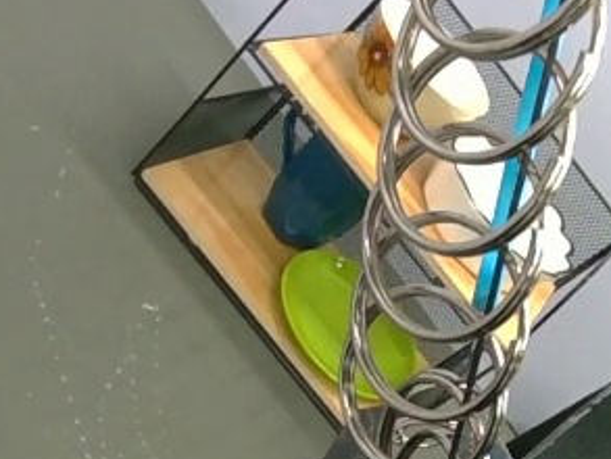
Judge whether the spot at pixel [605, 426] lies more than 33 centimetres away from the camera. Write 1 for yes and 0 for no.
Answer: 0
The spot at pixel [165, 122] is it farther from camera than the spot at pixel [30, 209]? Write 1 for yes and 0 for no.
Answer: 1
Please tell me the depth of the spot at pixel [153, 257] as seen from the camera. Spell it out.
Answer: sixty-five centimetres
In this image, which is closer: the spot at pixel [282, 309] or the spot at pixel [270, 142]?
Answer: the spot at pixel [282, 309]
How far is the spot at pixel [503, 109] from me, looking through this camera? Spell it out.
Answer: sixty-eight centimetres
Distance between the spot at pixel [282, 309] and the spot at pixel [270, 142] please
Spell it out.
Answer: twenty centimetres
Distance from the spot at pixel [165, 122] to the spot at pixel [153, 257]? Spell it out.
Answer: seventeen centimetres
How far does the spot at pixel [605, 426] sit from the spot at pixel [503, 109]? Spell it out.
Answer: fifty-two centimetres
